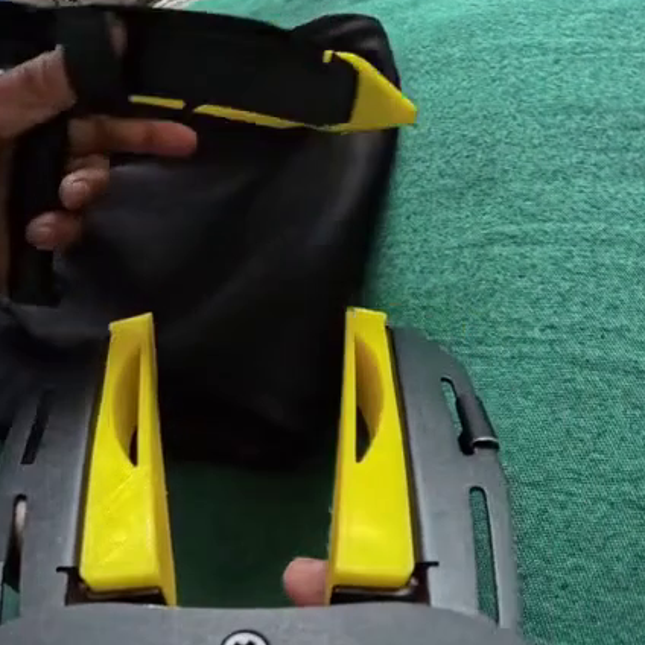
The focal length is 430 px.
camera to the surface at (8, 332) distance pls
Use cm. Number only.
29

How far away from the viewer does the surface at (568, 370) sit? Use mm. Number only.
131

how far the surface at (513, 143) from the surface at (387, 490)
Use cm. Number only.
16

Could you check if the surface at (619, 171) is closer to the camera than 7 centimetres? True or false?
False

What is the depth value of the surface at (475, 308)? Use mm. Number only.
154

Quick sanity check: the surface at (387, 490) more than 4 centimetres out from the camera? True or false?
True

